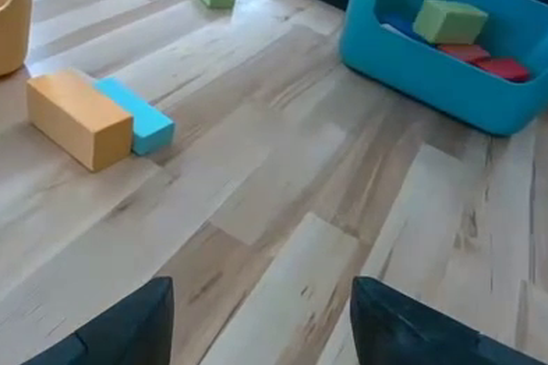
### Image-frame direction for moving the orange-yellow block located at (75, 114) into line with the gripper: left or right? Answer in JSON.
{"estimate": "right"}

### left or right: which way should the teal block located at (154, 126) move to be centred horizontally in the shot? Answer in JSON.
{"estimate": "right"}

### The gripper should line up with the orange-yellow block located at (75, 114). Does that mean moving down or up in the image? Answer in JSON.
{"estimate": "up"}

